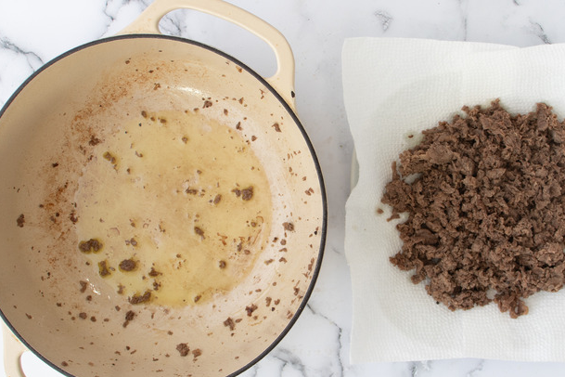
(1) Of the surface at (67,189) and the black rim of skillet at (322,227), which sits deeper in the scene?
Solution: the surface at (67,189)
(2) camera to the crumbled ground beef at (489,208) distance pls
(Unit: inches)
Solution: 20.3 in
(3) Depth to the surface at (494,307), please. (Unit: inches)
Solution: 21.1 in
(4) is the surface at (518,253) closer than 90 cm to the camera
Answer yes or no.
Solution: yes
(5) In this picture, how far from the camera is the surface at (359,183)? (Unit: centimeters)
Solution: 52.7 cm
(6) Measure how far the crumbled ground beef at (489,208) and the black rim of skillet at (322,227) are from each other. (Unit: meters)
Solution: 0.148 m
